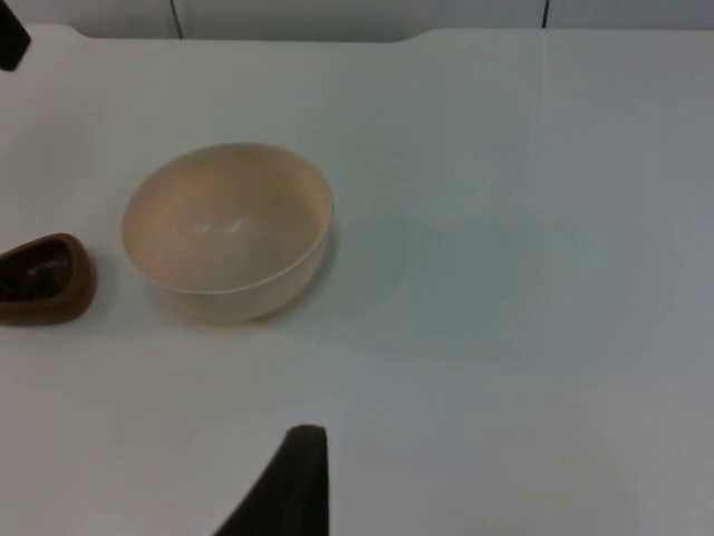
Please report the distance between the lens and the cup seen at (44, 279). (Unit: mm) 514mm
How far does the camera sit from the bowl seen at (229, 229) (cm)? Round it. 54cm
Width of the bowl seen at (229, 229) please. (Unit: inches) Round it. 6in
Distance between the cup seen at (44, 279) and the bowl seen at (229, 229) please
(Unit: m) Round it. 0.14m
